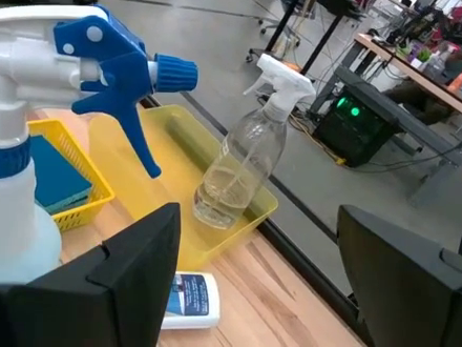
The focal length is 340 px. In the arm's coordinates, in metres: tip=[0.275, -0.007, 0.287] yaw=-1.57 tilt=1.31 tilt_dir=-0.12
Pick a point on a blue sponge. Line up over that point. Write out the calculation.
Blue sponge: at (63, 187)
Spot straight below the gripper: below the image
Gap right in the image ≈ -0.110 m
Gap up in the image ≈ 0.218 m
Image right, in the arm's axes = (cos(yaw), sin(yaw)) = (cos(-1.57), sin(-1.57)) = (0.001, -1.000)
Image up, in the arm's axes = (-sin(yaw), cos(yaw)) = (1.000, 0.001)
Move = gap right · image right + gap up · image up = -0.110 · (0.001, -1.000) + 0.218 · (1.000, 0.001) = (0.218, 0.110) m
New position = tip + move = (0.275, -0.007) + (0.218, 0.110) = (0.493, 0.103) m
Length of the move = √(0.218² + 0.110²) = 0.244 m
Lined up before the move (within 0.02 m)? 0.244 ≥ 0.02, so no
